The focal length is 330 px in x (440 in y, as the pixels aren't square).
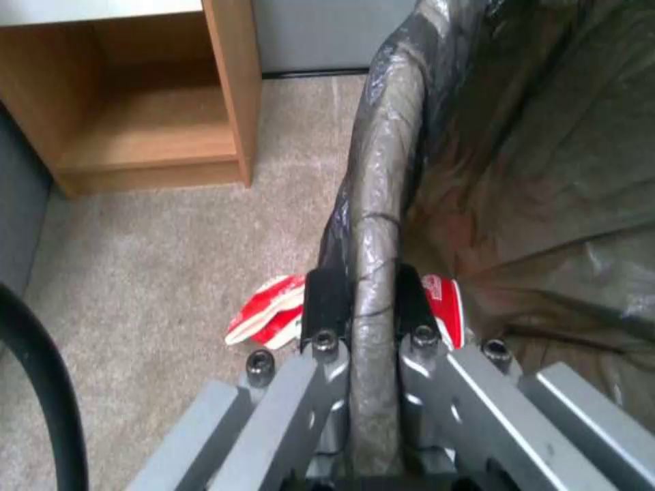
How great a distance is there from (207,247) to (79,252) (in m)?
0.258

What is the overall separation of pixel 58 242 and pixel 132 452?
39.6 cm

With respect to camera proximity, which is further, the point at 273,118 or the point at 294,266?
the point at 273,118

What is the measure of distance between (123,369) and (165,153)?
32.9cm

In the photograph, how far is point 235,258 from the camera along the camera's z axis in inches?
25.26

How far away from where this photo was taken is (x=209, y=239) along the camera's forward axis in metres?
0.661

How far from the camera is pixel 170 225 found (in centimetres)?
68.0

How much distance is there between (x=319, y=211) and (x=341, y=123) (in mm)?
213

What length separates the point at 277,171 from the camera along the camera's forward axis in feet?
2.411

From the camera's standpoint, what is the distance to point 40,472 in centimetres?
47.7

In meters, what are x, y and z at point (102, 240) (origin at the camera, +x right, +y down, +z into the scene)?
(-0.452, -0.015, 0.670)

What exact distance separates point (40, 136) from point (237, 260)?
0.433 m

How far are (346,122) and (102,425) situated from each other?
65.8 centimetres

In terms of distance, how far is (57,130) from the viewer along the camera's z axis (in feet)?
2.245

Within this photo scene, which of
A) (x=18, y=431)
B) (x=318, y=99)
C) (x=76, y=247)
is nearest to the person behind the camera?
(x=18, y=431)

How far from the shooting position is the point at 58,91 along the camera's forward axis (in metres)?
0.691

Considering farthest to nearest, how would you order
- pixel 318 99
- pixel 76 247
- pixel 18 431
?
1. pixel 318 99
2. pixel 76 247
3. pixel 18 431

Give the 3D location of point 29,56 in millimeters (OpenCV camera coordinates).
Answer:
(-564, -278, 628)

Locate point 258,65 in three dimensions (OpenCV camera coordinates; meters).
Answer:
(-0.174, -0.359, 0.862)

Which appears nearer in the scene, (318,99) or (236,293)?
(236,293)

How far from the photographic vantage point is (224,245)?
65.4cm

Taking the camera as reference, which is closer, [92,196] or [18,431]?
[18,431]

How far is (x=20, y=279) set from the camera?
611mm
